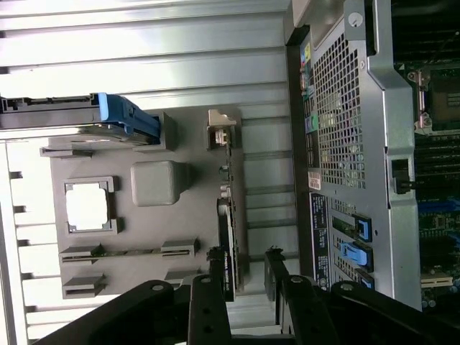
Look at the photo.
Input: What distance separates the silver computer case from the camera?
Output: 17.8 centimetres
